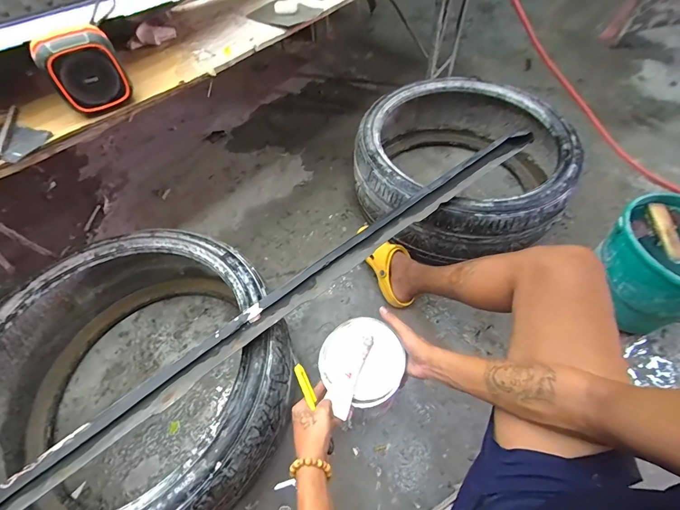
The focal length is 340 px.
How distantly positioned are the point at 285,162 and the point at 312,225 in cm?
34.3

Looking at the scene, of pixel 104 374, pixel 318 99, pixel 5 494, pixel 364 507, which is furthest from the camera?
pixel 318 99

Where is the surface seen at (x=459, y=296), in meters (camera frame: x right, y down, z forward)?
(0.250, 0.088, 0.713)

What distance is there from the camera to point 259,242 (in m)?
1.07

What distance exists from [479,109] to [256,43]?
0.83 m

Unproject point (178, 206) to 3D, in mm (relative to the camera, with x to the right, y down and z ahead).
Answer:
(-560, -169, 1179)

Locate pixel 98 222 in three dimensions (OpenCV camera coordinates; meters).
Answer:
(-0.815, -0.111, 1.146)

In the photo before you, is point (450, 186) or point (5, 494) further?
point (450, 186)

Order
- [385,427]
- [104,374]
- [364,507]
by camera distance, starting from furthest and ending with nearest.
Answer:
[104,374], [385,427], [364,507]

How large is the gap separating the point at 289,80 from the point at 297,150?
555 mm

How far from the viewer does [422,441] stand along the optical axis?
75.7cm

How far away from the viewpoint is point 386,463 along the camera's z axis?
28.84 inches

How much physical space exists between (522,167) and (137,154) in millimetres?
1454

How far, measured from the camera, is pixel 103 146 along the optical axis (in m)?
1.36

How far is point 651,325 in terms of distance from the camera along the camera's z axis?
0.83 metres

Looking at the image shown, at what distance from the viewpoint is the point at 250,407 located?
0.57 m

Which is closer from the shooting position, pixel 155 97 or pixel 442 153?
pixel 155 97

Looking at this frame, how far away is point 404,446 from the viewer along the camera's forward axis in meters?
0.75

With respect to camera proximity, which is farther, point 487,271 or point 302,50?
point 302,50

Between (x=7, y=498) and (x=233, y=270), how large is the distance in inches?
18.51

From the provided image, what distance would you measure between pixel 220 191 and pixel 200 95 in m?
0.64

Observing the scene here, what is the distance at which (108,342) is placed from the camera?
0.91 m

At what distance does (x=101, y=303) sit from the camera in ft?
2.97
